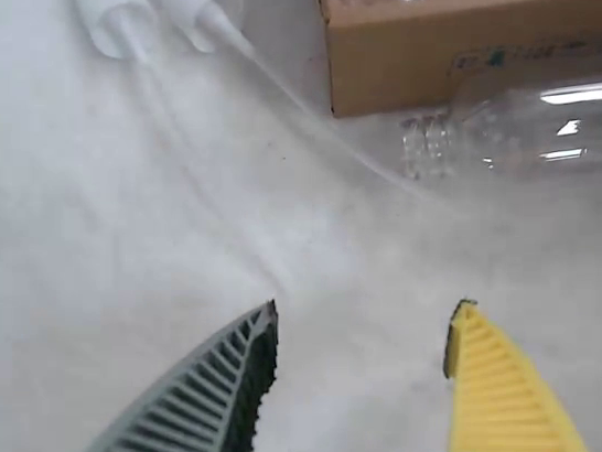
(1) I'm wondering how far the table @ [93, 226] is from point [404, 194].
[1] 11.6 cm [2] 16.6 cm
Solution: [1]
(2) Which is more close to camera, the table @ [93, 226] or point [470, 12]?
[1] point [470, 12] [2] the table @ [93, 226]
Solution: [1]
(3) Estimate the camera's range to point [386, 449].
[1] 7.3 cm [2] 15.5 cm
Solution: [2]
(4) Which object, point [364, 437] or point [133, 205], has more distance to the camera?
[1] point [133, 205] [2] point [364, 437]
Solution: [1]
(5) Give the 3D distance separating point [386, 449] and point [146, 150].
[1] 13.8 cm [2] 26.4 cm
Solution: [1]
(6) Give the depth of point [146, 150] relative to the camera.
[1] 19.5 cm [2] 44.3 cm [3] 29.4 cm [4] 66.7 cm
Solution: [1]
